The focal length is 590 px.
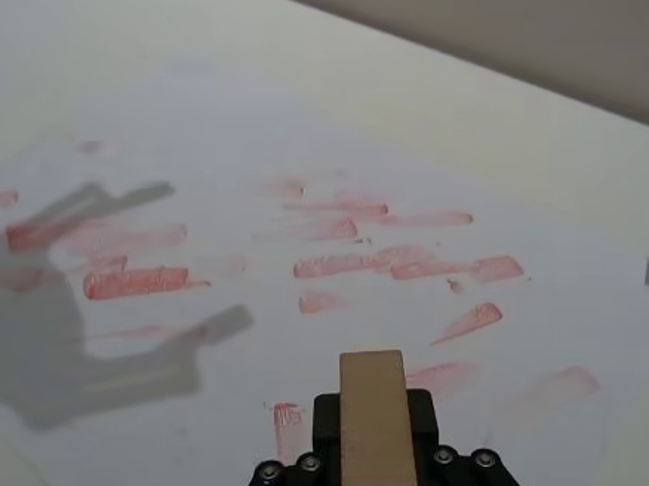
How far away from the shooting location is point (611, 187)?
27.3cm

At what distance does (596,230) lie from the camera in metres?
0.26

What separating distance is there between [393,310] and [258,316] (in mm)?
53

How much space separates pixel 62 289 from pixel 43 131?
11.0 cm

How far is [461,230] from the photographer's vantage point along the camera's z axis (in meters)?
0.26

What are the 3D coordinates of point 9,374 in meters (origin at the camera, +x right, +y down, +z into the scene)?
(-0.115, 0.048, 0.218)

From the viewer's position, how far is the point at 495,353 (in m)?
0.22

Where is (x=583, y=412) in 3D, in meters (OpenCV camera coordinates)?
(0.092, 0.060, 0.199)

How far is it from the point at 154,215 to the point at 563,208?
18.8 cm

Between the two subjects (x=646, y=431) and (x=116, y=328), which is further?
(x=116, y=328)

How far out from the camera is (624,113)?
31.6cm

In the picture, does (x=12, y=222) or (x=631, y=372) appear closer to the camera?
(x=631, y=372)

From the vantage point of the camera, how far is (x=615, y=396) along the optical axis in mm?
203

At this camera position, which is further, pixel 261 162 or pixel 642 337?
pixel 261 162

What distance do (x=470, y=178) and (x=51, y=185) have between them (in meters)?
0.20

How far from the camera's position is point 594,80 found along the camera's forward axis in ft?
1.04

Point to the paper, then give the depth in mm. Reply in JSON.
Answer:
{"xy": [551, 326], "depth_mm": 223}

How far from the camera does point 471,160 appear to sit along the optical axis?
11.40 inches
